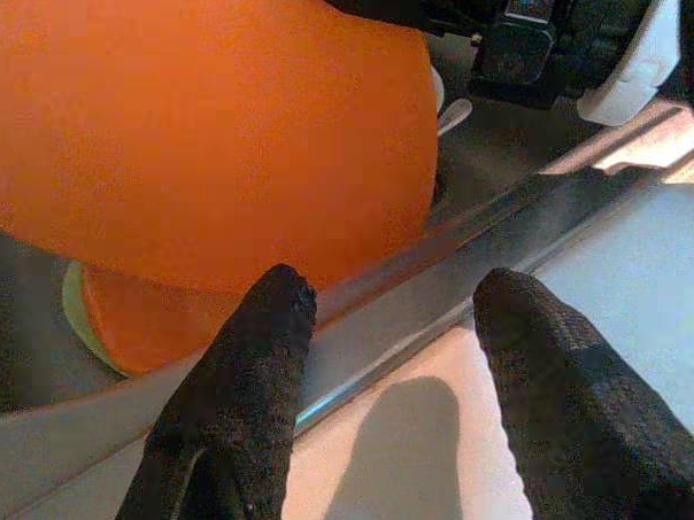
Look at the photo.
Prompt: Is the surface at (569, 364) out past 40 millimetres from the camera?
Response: Yes.

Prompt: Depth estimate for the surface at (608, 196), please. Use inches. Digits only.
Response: 6.0

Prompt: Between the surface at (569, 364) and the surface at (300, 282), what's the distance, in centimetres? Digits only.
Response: 6.2

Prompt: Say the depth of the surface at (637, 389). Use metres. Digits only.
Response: 0.063

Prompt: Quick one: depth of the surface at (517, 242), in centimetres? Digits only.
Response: 14.3

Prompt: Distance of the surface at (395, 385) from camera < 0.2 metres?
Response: Yes.

